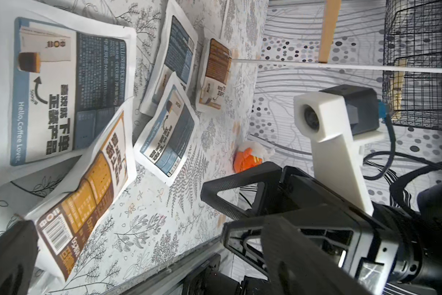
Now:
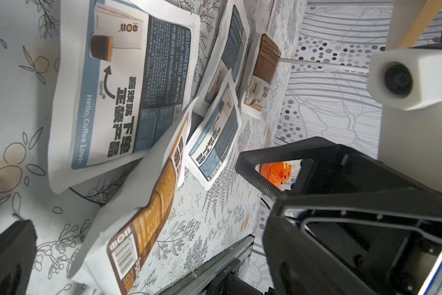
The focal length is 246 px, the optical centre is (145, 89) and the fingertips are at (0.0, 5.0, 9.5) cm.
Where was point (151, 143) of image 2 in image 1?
[91, 141]
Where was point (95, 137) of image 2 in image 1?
[31, 137]
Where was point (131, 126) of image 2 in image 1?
[67, 126]
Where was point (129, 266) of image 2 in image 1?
[64, 243]
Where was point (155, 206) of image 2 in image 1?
[84, 190]
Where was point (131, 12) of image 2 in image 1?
[57, 31]
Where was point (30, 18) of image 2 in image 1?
out of view
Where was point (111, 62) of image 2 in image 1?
[40, 73]
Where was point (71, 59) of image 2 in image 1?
[0, 73]
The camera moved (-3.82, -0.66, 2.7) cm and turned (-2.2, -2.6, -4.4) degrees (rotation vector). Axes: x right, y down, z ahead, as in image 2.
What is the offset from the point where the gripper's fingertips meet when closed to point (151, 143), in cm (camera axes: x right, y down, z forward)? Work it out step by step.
Match in image 1: (91, 141)
Lens distortion: small
With the camera's turn undone = (91, 141) rotated by (2.2, 2.6, 4.4) degrees = (100, 127)
Shift in x = 100 - 151 = -51 px
Pixels from centre = 100 - 145 = -45 px
Depth = (focal length * move right - pixels from centre * move ahead) / shift = (246 * (-3.82) - (-45) * 2.7) / (-51) = (-939.72 - (-121.5)) / (-51) = -818.22 / (-51) = 16.0 cm
Right of the camera ≈ 0.4 cm
Down from the camera ≈ 3.3 cm
From the fingertips = (right, down, depth) - fingertips = (0.4, 3.3, 16.0) - (0.0, 5.0, 9.5) = (0.4, -1.7, 6.5) cm
If I closed now, would that point be between the fingertips? no
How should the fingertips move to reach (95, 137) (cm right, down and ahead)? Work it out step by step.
Match in image 1: (31, 137)
Lens distortion: small
With the camera's turn undone = (31, 137) rotated by (2.2, 2.6, 4.4) degrees = (42, 118)
Shift in x = 42 - 95 = -53 px
Pixels from centre = 42 - 145 = -103 px
Depth = (focal length * move right - pixels from centre * move ahead) / shift = (246 * (-3.82) - (-103) * 2.7) / (-53) = (-939.72 - (-278.1)) / (-53) = -661.62 / (-53) = 12.5 cm
Right of the camera = (x - centre x) * depth / focal length = (95 - 145) * 12.5 / 246 = -2.5 cm
Down from the camera = (y - centre y) * depth / focal length = (137 - 89) * 12.5 / 246 = 2.4 cm
From the fingertips = (right, down, depth) - fingertips = (-2.5, 2.4, 12.5) - (0.0, 5.0, 9.5) = (-2.5, -2.6, 3.0) cm
If I closed now, would that point be between the fingertips? no
